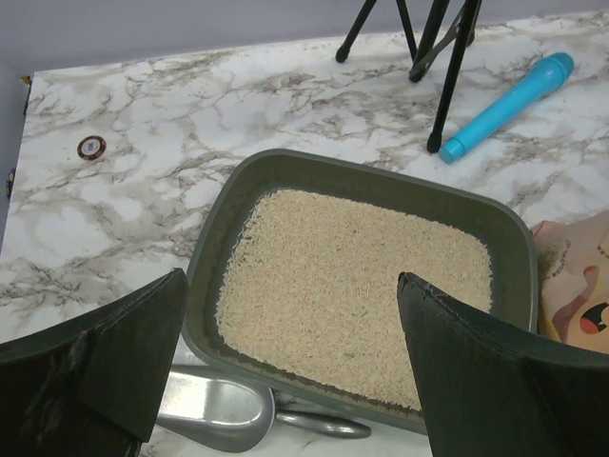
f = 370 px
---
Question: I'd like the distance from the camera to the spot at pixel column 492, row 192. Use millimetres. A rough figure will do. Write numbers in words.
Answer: four hundred eighty-eight millimetres

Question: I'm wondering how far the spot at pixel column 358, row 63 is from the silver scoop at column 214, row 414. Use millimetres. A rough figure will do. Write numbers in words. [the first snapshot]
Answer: five hundred twenty millimetres

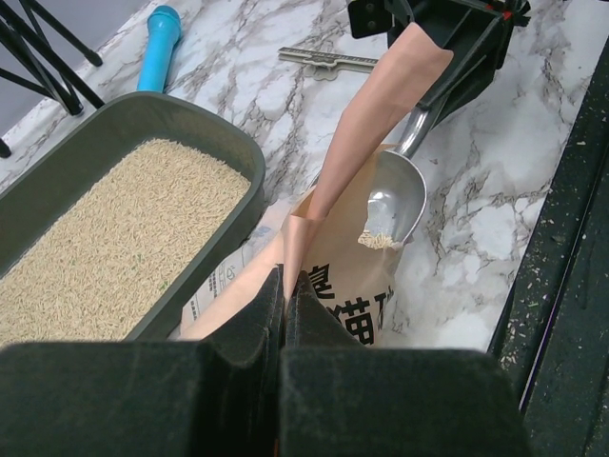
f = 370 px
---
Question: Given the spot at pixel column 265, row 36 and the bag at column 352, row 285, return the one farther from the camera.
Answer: the spot at pixel column 265, row 36

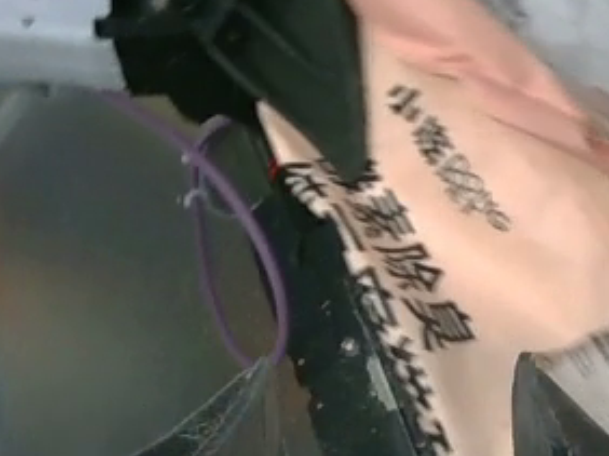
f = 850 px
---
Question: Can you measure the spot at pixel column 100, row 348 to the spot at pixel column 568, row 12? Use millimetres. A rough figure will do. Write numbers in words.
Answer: four hundred forty-three millimetres

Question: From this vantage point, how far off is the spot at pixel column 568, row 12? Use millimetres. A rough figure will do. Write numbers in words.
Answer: four hundred fifty-four millimetres

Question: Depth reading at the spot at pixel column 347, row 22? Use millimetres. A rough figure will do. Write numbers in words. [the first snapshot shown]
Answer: five hundred seventy-nine millimetres

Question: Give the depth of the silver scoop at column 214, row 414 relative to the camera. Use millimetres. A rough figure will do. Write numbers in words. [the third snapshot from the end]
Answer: four hundred three millimetres

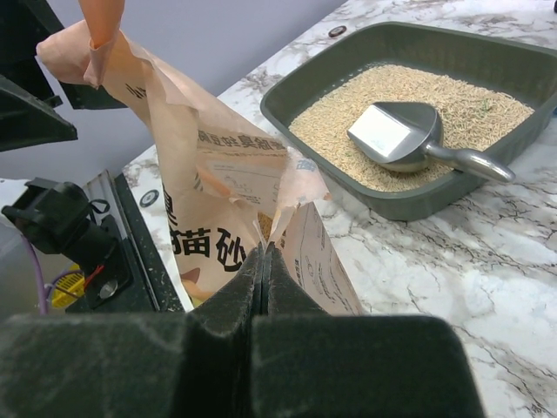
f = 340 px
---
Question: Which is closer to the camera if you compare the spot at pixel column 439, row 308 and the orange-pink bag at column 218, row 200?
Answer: the orange-pink bag at column 218, row 200

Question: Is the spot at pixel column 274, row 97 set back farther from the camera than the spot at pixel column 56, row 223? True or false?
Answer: true

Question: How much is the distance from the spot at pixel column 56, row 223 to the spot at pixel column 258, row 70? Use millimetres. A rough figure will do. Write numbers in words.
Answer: five hundred thirty-three millimetres

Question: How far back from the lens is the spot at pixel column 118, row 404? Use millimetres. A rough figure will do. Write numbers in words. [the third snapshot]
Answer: six hundred sixty-five millimetres

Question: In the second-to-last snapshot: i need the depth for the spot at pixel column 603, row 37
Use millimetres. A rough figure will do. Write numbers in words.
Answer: four hundred thirty-five millimetres

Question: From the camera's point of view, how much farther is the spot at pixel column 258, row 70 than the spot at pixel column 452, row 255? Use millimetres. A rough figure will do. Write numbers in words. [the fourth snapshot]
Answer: four hundred sixty millimetres

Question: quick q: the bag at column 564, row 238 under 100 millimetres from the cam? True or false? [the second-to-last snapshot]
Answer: false

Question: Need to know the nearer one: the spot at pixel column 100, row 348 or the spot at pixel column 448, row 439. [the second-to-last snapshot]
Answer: the spot at pixel column 448, row 439

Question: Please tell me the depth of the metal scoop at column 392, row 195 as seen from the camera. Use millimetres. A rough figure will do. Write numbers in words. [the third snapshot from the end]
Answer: two hundred seventy-two millimetres

